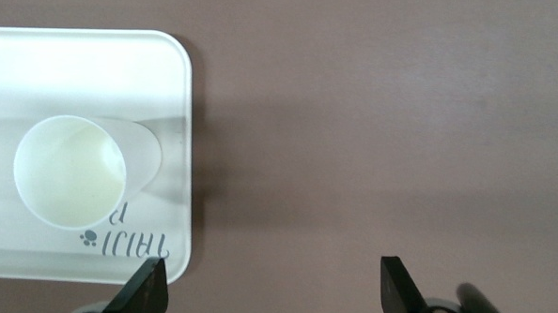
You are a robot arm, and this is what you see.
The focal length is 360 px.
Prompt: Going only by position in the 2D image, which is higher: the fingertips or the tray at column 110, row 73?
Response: The tray at column 110, row 73.

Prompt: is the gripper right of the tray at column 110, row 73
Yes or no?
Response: Yes.

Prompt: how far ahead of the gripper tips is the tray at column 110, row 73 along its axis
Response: Approximately 16.2 centimetres.

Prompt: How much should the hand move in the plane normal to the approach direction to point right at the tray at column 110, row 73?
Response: Left by 14.9 centimetres; up by 9.1 centimetres.

